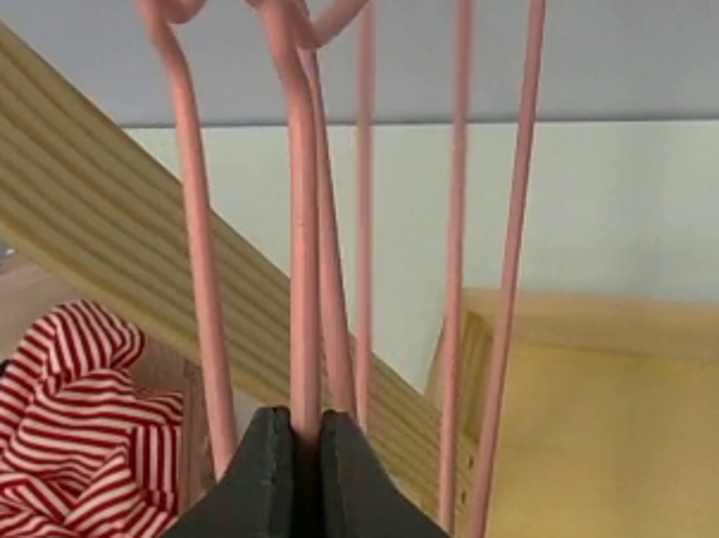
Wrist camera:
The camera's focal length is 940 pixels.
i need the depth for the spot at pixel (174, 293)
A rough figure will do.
Approximately 31 cm.

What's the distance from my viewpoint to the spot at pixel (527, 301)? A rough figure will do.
I'd say 59 cm.

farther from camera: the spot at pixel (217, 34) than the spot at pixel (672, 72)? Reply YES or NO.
YES

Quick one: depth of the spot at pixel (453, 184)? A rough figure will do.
Around 70 cm.

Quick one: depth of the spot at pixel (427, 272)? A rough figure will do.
Somewhere near 69 cm.

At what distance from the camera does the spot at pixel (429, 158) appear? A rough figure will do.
Its depth is about 74 cm.

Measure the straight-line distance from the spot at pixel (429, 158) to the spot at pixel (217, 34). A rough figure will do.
It comes to 19 cm.

